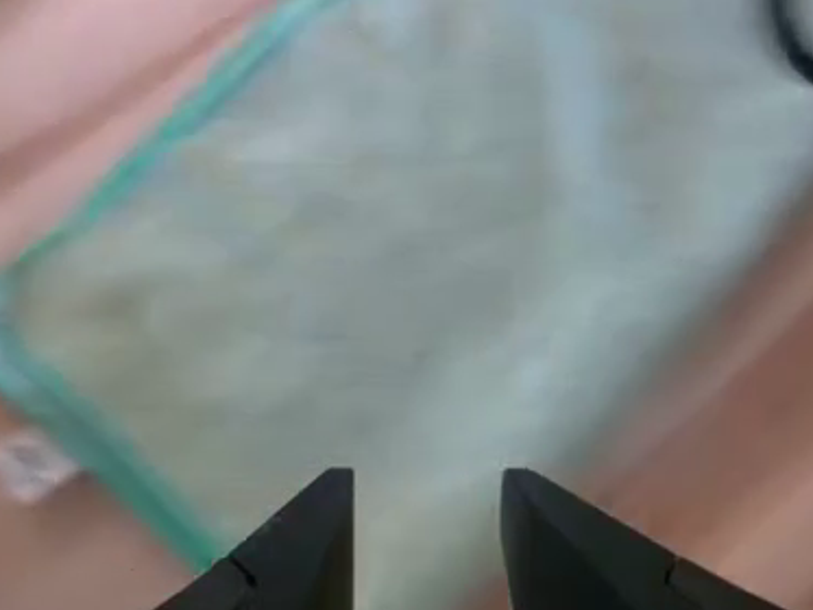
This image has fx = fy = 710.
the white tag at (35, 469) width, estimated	2.1 cm
